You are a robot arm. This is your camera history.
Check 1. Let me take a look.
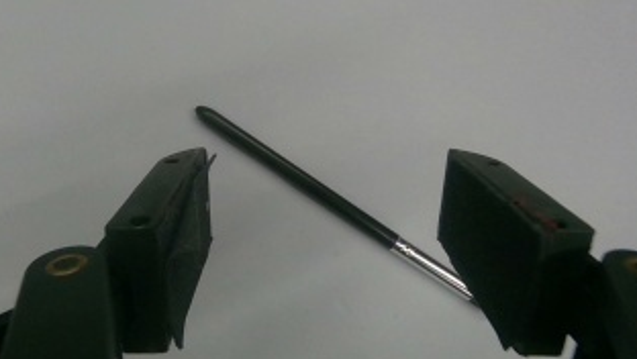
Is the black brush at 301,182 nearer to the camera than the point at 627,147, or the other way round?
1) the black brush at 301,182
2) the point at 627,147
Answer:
1
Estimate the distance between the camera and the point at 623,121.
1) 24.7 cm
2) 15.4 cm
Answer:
1
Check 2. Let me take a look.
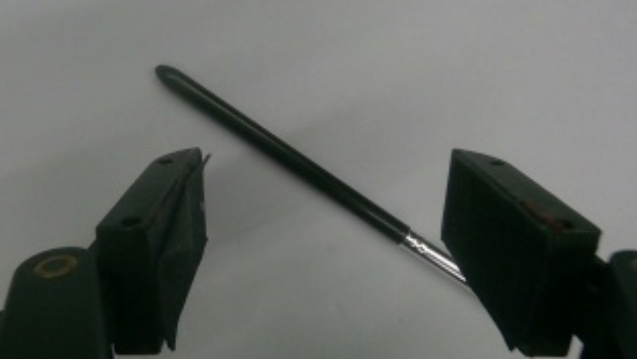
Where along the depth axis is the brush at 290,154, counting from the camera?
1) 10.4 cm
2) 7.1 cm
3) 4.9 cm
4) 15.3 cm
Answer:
4
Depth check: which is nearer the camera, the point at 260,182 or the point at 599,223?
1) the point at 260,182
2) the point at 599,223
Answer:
1
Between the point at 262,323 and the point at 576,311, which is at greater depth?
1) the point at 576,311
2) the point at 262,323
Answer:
2
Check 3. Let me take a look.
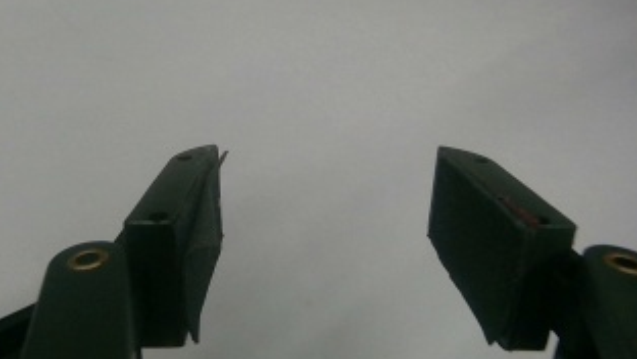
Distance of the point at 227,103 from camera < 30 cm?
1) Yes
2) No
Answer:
1
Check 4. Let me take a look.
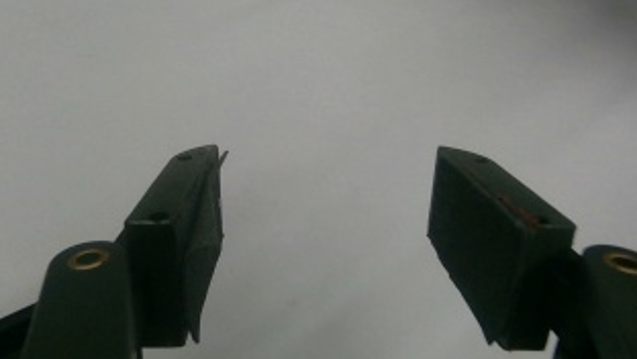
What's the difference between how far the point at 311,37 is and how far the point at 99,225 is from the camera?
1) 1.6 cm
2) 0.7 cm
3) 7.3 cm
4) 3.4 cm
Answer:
3
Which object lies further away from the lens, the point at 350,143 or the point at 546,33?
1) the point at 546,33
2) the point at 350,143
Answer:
1
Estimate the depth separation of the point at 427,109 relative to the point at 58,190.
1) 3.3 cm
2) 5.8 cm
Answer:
2
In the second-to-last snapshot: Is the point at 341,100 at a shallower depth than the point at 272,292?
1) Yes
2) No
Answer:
2
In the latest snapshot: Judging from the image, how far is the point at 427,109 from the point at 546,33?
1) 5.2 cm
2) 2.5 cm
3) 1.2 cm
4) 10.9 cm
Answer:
4
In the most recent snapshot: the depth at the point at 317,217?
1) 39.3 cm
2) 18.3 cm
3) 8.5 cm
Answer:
2
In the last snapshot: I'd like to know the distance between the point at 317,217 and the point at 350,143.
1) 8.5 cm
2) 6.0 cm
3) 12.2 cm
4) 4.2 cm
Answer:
4
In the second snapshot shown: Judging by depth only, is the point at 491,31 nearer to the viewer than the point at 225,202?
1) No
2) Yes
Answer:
1
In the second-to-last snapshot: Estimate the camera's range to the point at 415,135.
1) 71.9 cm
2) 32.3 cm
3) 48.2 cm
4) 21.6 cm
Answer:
4
